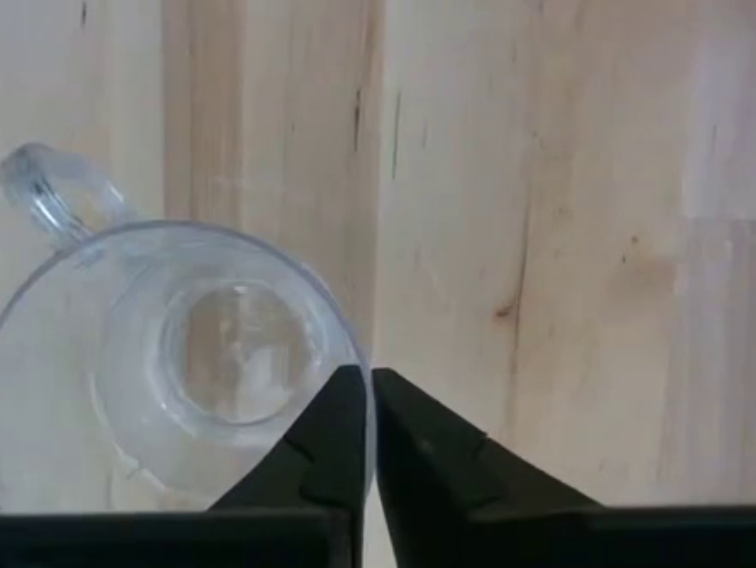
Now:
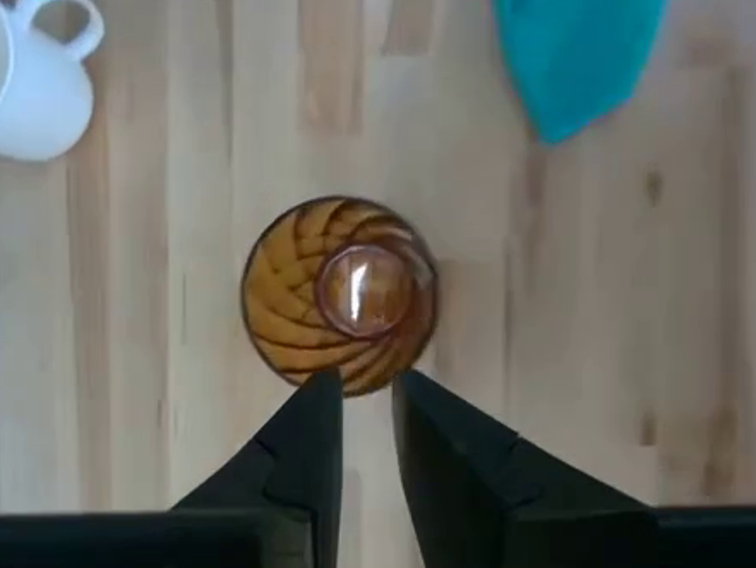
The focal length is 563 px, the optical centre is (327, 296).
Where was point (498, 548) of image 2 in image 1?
on the gripper
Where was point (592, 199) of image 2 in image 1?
out of view
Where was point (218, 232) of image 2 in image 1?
out of view
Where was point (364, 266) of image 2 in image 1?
out of view
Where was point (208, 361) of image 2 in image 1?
out of view
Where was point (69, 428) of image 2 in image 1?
[145, 153]
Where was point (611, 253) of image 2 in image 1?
out of view
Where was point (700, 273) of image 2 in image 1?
out of view
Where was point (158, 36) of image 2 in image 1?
out of view
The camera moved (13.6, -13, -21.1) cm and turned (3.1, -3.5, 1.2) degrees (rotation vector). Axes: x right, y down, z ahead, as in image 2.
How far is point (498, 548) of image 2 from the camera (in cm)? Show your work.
In image 1: it moves with the camera, so can't triangulate
Depth by eye ≈ 6.4 cm
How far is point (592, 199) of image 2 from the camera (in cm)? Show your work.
In image 1: out of view, so can't triangulate
Depth by eye ≈ 33.3 cm
